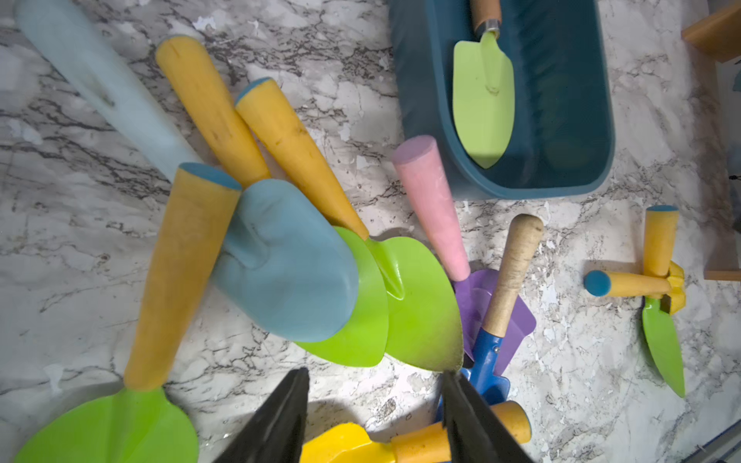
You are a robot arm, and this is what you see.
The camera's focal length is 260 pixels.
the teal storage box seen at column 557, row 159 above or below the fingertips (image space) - above
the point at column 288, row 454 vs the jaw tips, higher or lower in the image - lower
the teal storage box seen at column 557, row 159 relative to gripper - right 159 millimetres, then up 42 millimetres, then forward 165 millimetres
